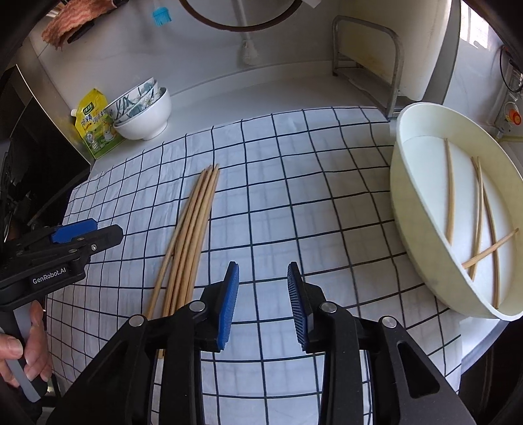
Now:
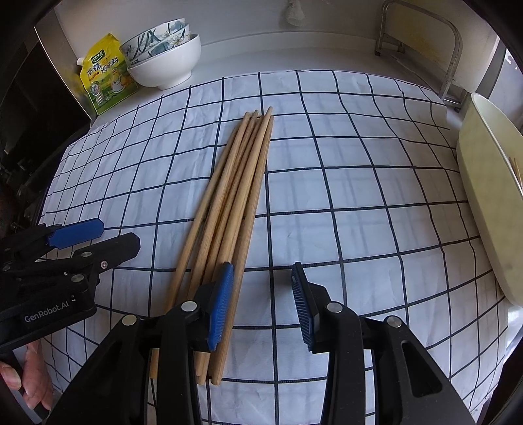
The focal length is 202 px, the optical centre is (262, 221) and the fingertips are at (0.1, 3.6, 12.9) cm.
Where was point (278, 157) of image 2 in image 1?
[219, 207]
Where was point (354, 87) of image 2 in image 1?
[290, 128]
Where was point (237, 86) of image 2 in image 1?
[196, 142]
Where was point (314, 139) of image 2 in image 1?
[247, 187]
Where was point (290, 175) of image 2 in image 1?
[225, 221]
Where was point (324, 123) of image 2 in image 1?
[258, 170]
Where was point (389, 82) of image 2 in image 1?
[327, 113]
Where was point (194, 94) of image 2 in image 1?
[166, 151]
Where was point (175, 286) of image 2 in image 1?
[154, 297]
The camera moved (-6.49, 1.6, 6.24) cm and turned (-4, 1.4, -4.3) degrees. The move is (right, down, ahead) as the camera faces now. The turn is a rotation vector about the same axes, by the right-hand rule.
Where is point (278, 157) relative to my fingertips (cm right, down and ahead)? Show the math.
Match in image 1: (219, 207)
Lens distortion: small
With the camera's turn undone = (219, 207) rotated by (4, -1.4, 4.3) degrees = (215, 189)
Disparity in x = 215 − 278 = -63 px
Pixels from centre = 215 − 262 = -47 px
Depth = (focal length × move right − pixels from centre × move ahead) ÷ disparity = (202 × (-6.49) − (-47) × 6.24) ÷ (-63) = (-1310.98 − (-293.28)) ÷ (-63) = -1017.7 ÷ (-63) = 16.2 cm
Right of the camera ≈ 1.3 cm
Down from the camera ≈ -5.4 cm
From the fingertips = (right, down, depth) − fingertips = (1.3, -5.4, 16.2) − (0.1, 3.6, 12.9) = (1.2, -9.0, 3.3) cm
Between the fingers? no
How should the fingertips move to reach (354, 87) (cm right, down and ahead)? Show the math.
Match in image 1: (290, 128)
Lens distortion: too large to triangulate
Depth ≈ 17.8 cm
Right of the camera ≈ 10.8 cm
Down from the camera ≈ -15.7 cm
From the fingertips = (right, down, depth) − fingertips = (10.8, -15.7, 17.8) − (0.1, 3.6, 12.9) = (10.7, -19.3, 4.9) cm
Between the fingers? no
